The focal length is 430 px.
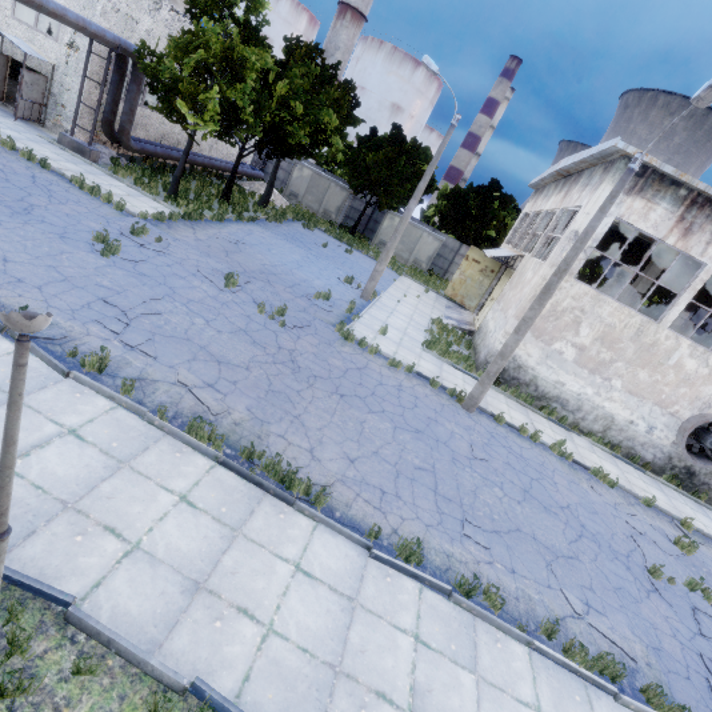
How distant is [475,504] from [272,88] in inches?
812

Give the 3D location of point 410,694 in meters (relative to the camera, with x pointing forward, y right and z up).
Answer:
(5.53, 0.69, -4.32)

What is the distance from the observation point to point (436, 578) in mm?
7450

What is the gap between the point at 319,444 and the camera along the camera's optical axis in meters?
9.17

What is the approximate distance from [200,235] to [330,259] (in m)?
9.07

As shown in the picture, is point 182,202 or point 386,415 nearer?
point 386,415

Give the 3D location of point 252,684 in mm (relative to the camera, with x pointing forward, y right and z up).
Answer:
(4807, -1149, -3652)

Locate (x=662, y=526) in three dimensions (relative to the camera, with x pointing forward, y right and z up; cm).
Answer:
(1397, 996, -552)

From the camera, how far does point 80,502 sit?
18.6 ft

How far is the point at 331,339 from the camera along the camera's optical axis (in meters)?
14.6

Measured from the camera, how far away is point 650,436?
59.2ft

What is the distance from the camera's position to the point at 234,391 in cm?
940

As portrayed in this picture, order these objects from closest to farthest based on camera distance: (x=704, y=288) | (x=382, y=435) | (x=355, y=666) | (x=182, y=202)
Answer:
(x=355, y=666) < (x=382, y=435) < (x=182, y=202) < (x=704, y=288)

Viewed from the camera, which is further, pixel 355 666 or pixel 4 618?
pixel 355 666

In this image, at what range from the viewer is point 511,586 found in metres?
8.16

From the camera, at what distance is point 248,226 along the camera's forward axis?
23.2m

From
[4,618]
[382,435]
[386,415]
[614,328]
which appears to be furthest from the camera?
[614,328]

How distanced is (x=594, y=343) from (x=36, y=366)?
18.3 metres

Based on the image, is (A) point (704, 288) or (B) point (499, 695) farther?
(A) point (704, 288)

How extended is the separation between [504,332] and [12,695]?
17679mm

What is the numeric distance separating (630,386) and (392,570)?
49.7 feet

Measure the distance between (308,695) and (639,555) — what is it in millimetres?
10575

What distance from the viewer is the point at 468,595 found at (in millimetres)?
7313
